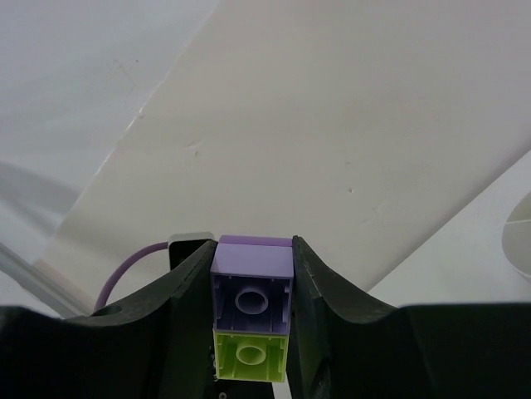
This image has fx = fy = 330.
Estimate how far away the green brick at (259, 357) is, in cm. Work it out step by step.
Real span ≈ 3.1 cm
Edge pixels: (216, 354), (285, 359)
Apparent span = √((285 − 216)² + (359 − 354)²) = 69 px
Distance = focal length × real span ÷ apparent span = 330 × 3.1 ÷ 69 = 14.8 cm
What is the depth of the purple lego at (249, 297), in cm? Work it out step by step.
Real span ≈ 3.5 cm
Edge pixels: (248, 331), (253, 245)
Apparent span = √((253 − 248)² + (331 − 245)²) = 86 px
Distance = focal length × real span ÷ apparent span = 330 × 3.5 ÷ 86 = 13.4 cm
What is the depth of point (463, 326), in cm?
3.2
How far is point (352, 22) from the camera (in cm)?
52.2
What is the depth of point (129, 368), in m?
0.057
